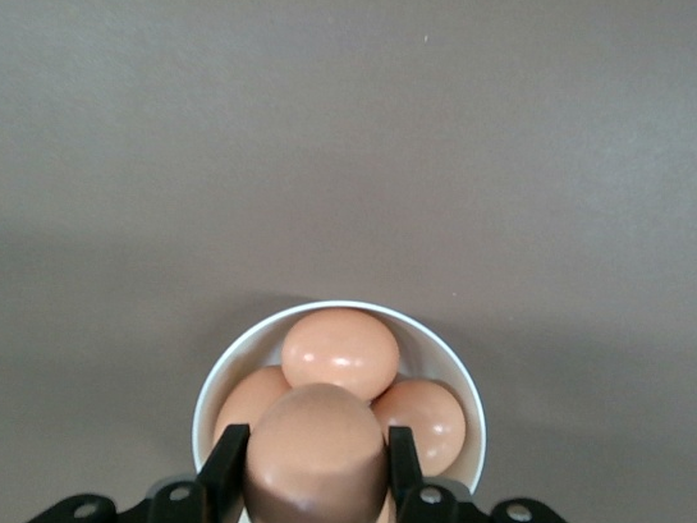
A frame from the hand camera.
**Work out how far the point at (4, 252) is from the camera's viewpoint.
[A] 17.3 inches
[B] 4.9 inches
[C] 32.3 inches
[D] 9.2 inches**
D

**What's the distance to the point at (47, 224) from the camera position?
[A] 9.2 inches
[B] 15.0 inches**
A

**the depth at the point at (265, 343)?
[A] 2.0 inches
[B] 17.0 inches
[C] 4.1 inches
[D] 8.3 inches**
D

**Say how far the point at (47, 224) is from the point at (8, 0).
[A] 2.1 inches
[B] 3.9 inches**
B

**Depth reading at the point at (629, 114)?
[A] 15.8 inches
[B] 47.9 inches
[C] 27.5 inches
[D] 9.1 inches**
D

